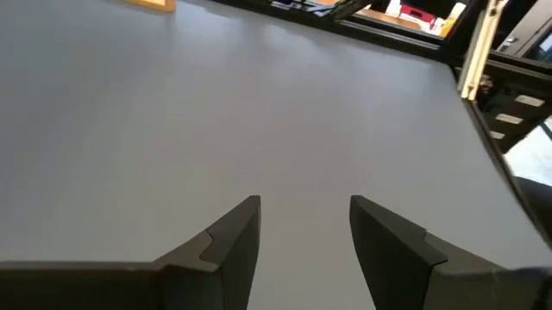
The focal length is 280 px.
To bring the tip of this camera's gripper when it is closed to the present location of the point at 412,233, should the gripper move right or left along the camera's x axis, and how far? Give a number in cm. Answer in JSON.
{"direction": "right", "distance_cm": 2.5}

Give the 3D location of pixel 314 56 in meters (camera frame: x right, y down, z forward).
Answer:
(0.054, -0.154, 0.422)

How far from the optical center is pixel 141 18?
1.311 feet

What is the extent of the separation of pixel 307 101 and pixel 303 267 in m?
0.205

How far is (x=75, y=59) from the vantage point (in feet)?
1.019

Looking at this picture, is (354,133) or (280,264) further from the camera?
(354,133)

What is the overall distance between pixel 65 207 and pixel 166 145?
90 mm

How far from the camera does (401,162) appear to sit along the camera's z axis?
0.303 metres

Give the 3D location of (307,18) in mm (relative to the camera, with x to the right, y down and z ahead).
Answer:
(50, -243, 484)

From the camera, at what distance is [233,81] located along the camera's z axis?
341 mm

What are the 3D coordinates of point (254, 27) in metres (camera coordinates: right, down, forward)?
(-0.039, -0.211, 0.449)

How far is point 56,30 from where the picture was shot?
1.119ft

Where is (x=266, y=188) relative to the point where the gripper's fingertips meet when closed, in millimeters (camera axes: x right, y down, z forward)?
(-20, 8, 137)

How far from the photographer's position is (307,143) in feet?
0.964

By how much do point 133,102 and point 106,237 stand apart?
0.484 ft

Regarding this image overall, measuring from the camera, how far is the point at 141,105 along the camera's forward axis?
0.931ft

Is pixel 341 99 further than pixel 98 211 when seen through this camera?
Yes

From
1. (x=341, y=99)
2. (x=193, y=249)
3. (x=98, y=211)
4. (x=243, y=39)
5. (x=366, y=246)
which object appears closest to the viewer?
(x=193, y=249)

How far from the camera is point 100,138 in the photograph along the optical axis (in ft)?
0.810

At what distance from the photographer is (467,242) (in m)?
0.249

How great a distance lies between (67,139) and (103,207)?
0.081m

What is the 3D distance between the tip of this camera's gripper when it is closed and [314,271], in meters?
0.116

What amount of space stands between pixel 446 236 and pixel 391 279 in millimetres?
216

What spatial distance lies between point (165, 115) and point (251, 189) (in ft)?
0.398

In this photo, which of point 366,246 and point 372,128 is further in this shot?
point 372,128

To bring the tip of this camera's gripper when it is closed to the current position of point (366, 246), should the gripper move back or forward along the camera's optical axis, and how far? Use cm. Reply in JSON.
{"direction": "back", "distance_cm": 2.0}

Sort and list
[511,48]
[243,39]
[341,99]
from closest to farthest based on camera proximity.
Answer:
1. [341,99]
2. [243,39]
3. [511,48]
